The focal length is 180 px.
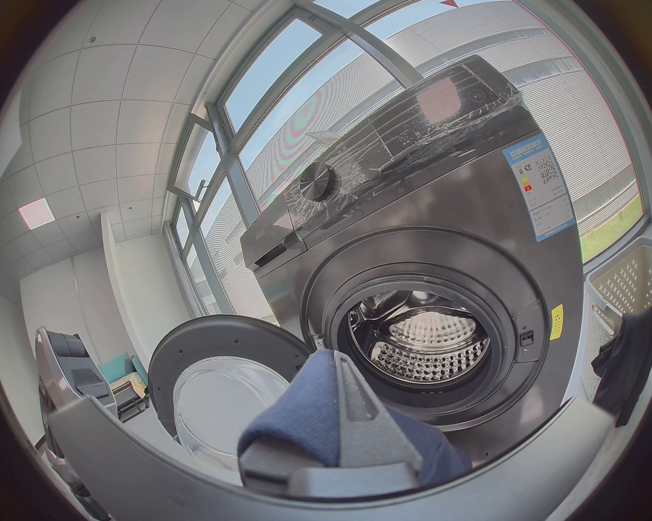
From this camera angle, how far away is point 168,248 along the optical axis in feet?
9.765

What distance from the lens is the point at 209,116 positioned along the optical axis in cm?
140.3

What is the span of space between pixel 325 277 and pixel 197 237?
2.934 meters

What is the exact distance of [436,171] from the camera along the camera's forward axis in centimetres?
16.8

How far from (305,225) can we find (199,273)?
11.373ft

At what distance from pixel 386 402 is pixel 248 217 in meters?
1.510

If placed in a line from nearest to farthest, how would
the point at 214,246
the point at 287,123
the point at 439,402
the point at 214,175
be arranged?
the point at 439,402 → the point at 287,123 → the point at 214,175 → the point at 214,246

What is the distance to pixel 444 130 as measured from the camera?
142 mm

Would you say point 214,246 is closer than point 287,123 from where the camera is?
No

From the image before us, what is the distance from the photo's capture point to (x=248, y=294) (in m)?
1.984

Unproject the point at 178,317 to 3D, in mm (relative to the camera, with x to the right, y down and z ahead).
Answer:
(-2878, 1108, 2694)

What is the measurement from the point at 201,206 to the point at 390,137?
107.02 inches

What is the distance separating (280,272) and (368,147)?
0.288 meters

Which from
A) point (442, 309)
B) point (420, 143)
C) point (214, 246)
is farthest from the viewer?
point (214, 246)

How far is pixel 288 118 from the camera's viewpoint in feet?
3.763

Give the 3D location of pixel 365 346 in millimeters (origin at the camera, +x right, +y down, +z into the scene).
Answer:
(122, 275, 519)

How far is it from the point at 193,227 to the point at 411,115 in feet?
10.420

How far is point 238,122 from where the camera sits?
140.2cm

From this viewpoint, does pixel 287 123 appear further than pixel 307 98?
Yes

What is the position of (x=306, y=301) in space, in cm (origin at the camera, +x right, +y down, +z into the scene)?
(-4.1, 8.5, 35.9)

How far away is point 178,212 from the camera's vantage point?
271.9cm

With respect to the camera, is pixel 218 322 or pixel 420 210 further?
pixel 218 322

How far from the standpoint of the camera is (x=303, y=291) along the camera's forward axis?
349mm
